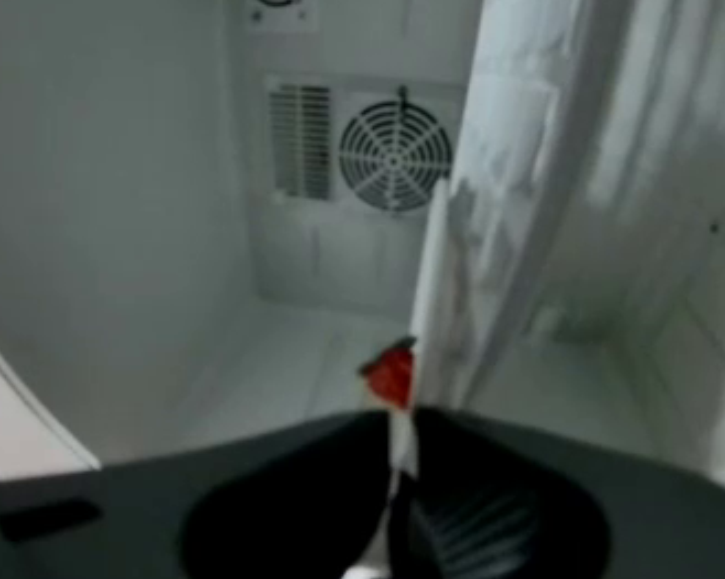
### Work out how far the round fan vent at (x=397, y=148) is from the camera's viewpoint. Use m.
I'd say 0.209 meters.

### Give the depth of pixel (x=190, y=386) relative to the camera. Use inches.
Somewhere near 9.7 inches.

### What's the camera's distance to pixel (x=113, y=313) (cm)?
Depth: 16.5 centimeters.

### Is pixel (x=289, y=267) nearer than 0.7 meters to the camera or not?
Yep.

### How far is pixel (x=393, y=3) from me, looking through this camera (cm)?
15.8 centimeters, roughly.

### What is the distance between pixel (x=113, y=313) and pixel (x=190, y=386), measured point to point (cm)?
Approximately 10.2 centimeters.

